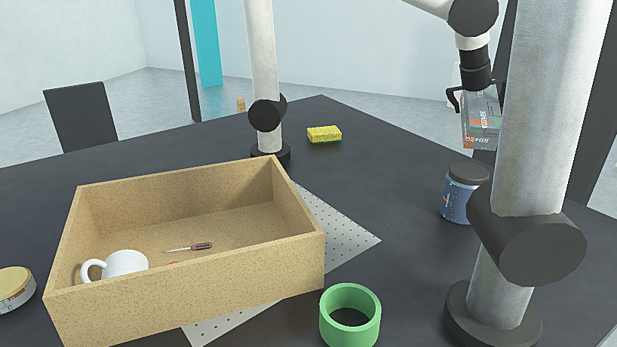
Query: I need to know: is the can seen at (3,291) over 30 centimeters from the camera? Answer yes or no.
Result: yes
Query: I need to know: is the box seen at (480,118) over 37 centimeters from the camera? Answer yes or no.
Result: yes
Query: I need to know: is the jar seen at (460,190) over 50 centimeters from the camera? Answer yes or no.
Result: yes
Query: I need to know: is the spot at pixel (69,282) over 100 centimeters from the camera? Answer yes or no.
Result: no
